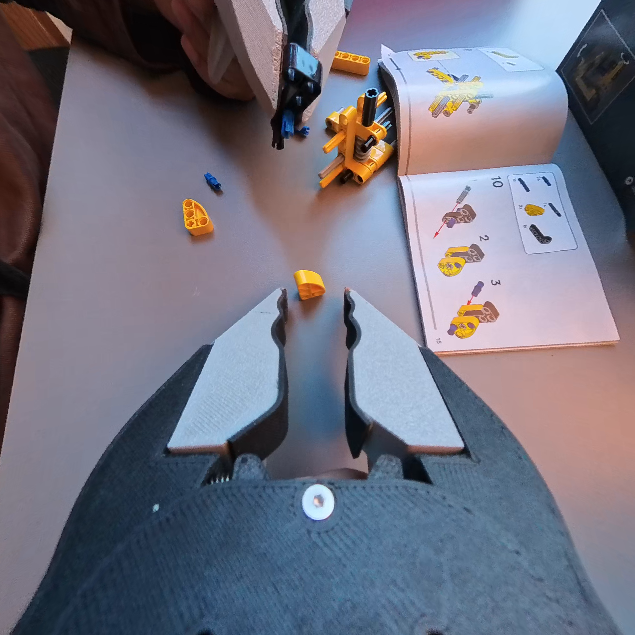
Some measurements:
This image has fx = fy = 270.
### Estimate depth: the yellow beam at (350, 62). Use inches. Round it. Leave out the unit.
8

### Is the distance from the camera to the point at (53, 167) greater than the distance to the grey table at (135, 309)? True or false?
true

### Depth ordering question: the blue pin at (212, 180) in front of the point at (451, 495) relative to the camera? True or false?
false

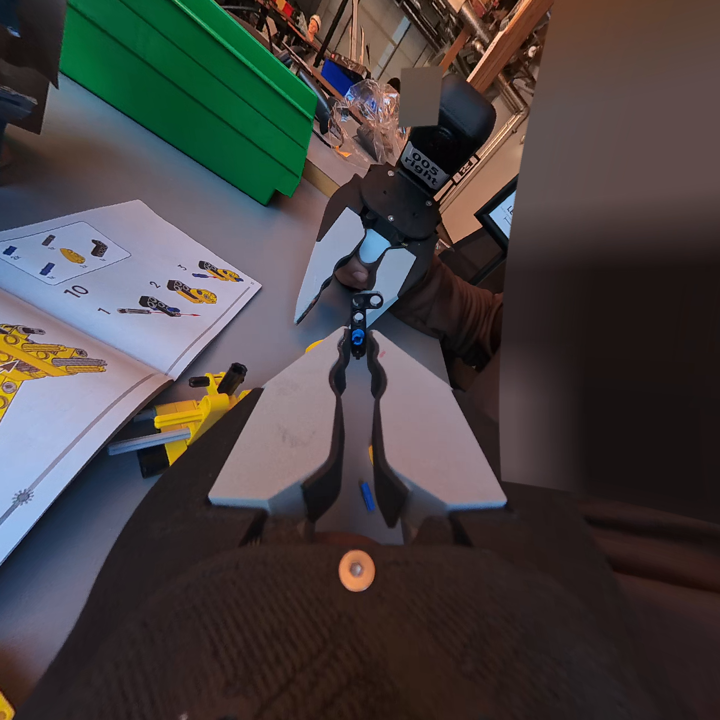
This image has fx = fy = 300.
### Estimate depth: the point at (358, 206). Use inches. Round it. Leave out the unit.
10

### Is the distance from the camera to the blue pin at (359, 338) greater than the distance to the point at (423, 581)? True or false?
true

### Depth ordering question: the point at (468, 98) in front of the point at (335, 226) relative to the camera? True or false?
true

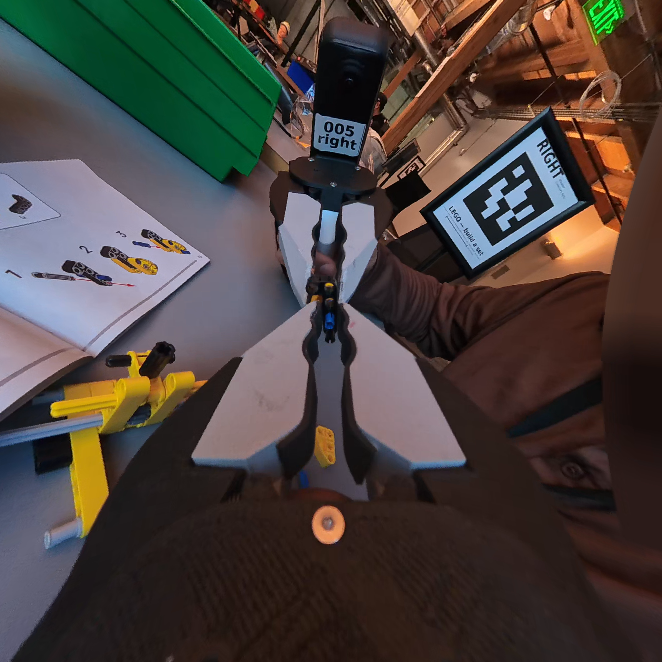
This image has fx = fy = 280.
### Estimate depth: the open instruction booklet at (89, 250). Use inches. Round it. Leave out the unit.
6

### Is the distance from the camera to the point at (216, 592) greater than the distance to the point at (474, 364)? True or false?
false

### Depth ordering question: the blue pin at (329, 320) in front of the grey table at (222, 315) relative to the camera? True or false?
true

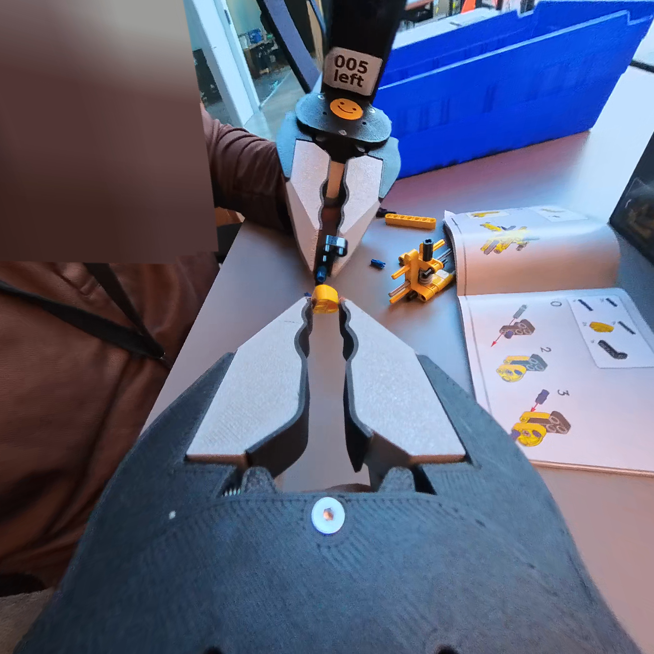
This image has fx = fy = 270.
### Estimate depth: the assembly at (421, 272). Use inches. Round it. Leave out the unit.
9

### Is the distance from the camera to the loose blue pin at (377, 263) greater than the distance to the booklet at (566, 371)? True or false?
true

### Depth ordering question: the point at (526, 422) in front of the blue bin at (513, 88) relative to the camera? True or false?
true

